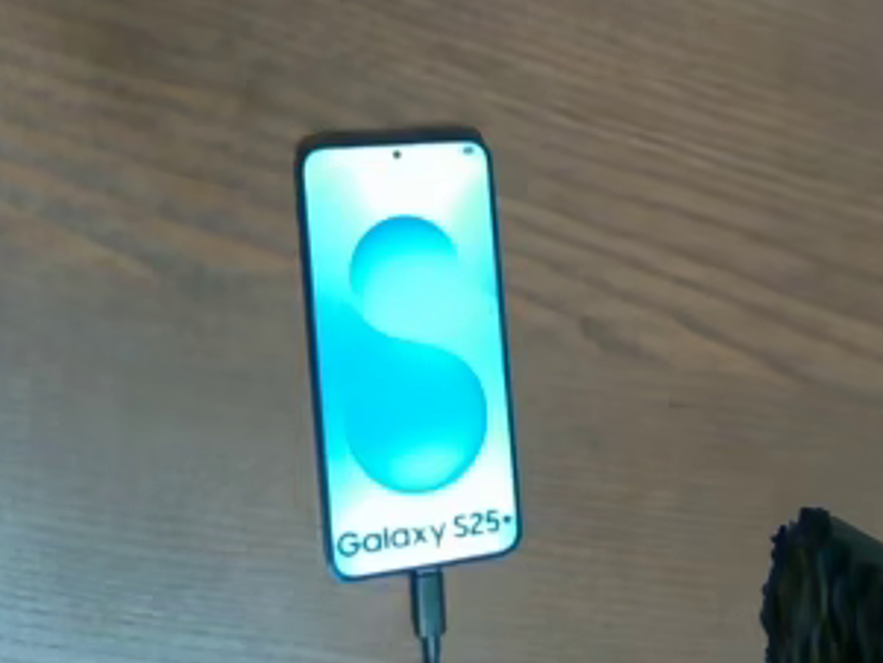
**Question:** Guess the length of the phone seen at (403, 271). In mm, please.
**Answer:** approx. 159 mm

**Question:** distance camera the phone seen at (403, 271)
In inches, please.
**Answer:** approx. 13.9 in

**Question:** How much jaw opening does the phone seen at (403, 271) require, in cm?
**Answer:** approx. 7.4 cm

